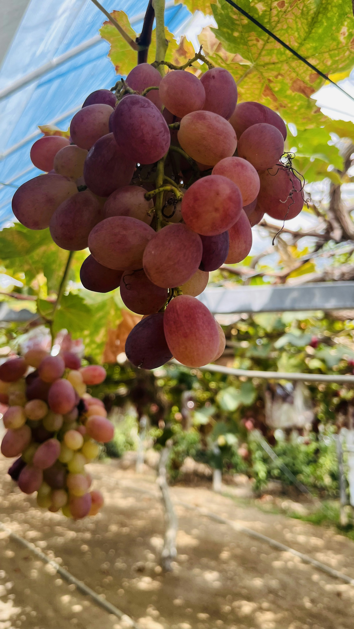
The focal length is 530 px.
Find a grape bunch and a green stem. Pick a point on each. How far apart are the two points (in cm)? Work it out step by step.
Grape bunch: at (161, 199), depth ≈ 20.0 cm
Green stem: at (164, 190), depth ≈ 19.7 cm
Offset across the image ≈ 0.3 cm
Depth offset = 20.0 − 19.7 = 0.3 cm
Distance = √(offset across the image² + depth offset²) = √(0.3² + 0.3²) = 0.4 cm
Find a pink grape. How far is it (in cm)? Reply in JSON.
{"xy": [191, 331], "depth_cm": 18.8}
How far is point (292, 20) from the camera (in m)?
0.267
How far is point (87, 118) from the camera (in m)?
0.224
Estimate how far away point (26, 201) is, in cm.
23.4
